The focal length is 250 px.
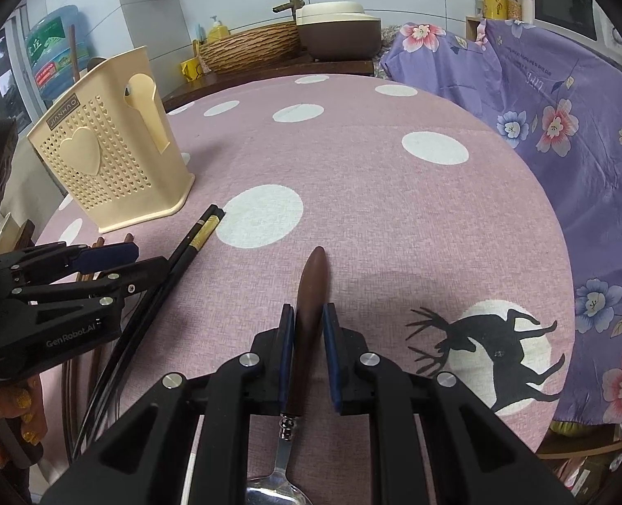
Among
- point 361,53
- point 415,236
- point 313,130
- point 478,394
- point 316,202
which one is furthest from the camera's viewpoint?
point 361,53

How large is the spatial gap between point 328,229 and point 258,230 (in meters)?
0.050

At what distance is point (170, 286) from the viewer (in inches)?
6.06

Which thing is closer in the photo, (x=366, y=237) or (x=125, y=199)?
(x=366, y=237)

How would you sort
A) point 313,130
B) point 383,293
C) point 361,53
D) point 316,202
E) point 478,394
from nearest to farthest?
point 478,394 < point 383,293 < point 316,202 < point 313,130 < point 361,53

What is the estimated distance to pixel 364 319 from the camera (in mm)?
128

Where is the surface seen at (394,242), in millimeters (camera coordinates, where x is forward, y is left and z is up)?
(155, -53, 6)

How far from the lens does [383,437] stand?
4.7 cm

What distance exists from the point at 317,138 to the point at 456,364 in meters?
0.240

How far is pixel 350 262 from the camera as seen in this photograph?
15.1 centimetres

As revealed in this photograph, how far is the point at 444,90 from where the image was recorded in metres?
0.492

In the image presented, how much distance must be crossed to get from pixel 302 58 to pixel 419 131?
2.168 feet

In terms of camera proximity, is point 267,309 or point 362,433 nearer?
point 362,433

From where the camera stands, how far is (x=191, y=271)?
16.5 cm

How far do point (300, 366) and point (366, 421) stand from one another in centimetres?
4.2

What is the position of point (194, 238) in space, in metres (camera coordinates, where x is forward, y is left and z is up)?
(0.175, 0.087, 0.010)

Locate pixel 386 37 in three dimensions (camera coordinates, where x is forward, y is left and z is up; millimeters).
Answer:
(524, -228, 642)

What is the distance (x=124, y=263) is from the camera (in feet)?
0.510

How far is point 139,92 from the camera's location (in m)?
0.138

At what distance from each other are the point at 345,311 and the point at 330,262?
0.110 ft

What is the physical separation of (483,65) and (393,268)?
77.9cm

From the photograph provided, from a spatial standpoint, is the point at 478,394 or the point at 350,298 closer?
the point at 478,394

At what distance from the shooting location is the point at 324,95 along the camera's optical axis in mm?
344
